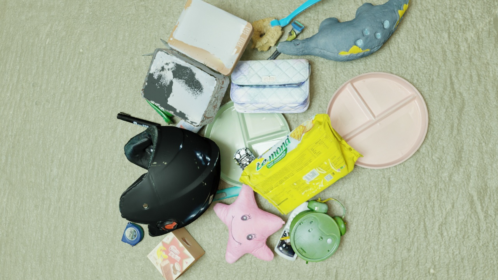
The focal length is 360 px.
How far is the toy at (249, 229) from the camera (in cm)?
87.5
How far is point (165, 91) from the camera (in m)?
0.91
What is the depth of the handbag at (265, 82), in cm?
87.1
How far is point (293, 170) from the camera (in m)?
0.78
